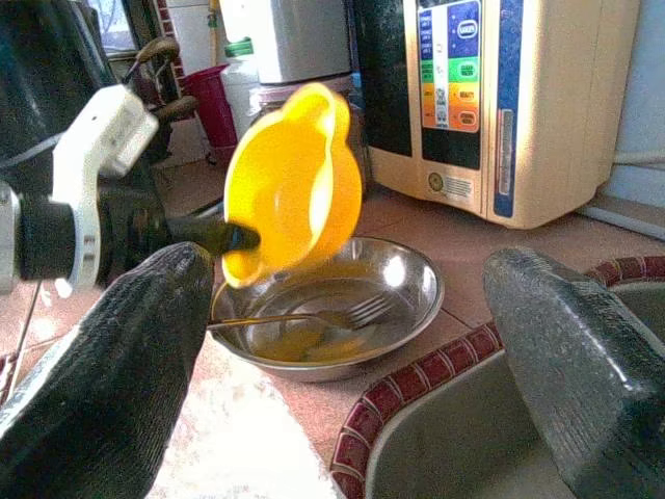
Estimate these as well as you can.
Distance of the fork at (319, 316) from the lens in centimeters? Answer in JSON. Answer: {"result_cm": 30.2}
Range to pixel (466, 59) in centimeters? Answer in JSON. Answer: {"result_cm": 33.6}
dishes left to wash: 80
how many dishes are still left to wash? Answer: 80 dishes
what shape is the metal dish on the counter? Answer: it's round and shallow with a wide rim.
Depth of pixel (461, 288) from the viewer in centimeters? Answer in JSON. Answer: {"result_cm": 32.1}
Can you estimate how far pixel (28, 219) is from the fork at (319, 316) in centimeters? Answer in JSON. Answer: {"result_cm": 18.3}
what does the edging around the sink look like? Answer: it's a row of small dark red tiles with lighter lines between them.
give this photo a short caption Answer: robot gripper holding a yellow bowl by a sink
